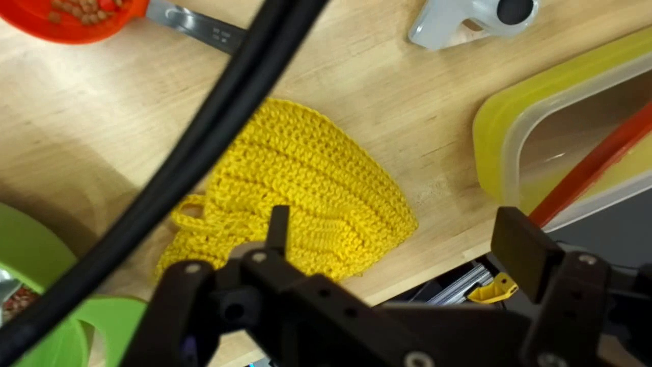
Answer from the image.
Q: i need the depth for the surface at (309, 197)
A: 0.270 m
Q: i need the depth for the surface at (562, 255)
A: 0.124 m
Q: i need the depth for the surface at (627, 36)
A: 0.321 m
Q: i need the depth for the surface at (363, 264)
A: 0.321 m
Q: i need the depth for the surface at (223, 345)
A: 0.369 m
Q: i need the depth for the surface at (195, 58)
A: 0.246 m
